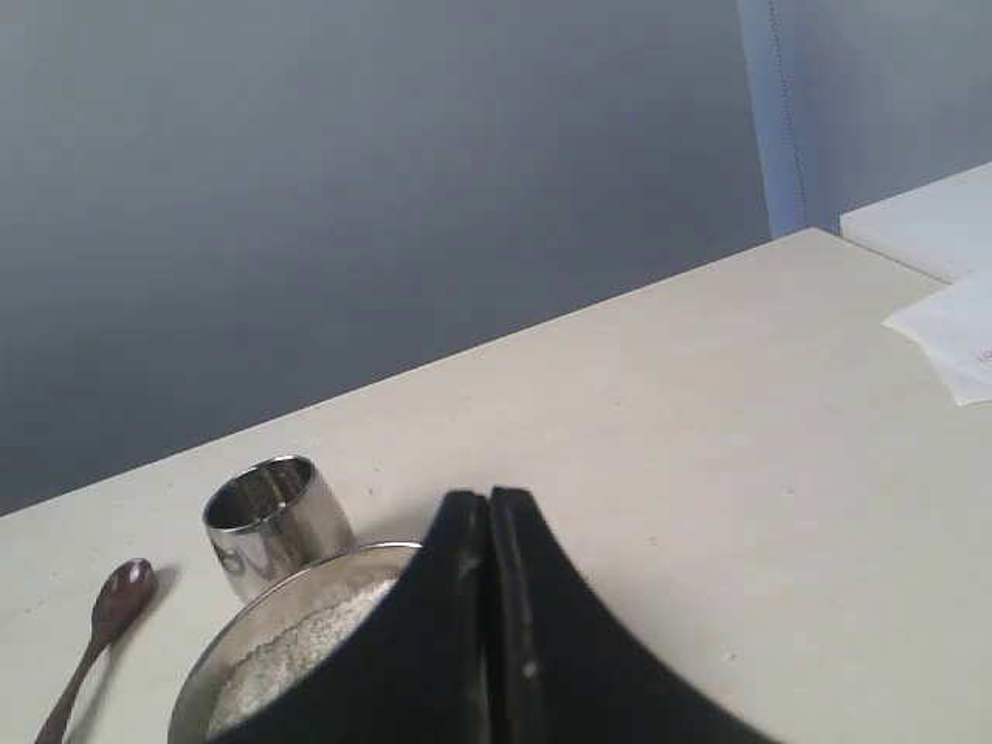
Prompt: Which direction, left or right, would you tug the cup to get it farther from the middle of the image?
Response: left

Prompt: If the gripper pulled the cup sideways toward itself, which way would the cup slide, left or right, from the camera's view?
Response: right

Prompt: Which side of the rice is its far side from the gripper, right or left, as the camera sees it?
Response: left

Prompt: Sliding the camera sideways to centre the bowl near [219, 662], which way should it move, right or left?
Response: left

Prompt: In a per-half count of items, which half's total, right or left, does the rice not add to?
Response: right

